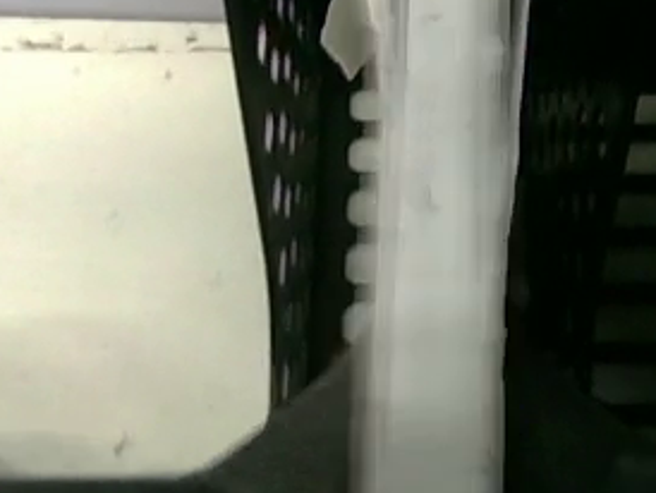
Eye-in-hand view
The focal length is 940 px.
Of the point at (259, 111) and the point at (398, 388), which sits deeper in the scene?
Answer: The point at (259, 111).
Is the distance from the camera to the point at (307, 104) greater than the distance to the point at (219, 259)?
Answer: No.
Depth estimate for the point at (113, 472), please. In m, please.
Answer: 0.342 m.
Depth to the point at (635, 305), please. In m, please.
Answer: 0.345 m.
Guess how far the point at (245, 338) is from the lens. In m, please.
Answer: 0.358 m.
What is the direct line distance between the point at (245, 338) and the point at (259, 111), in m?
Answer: 0.149 m.
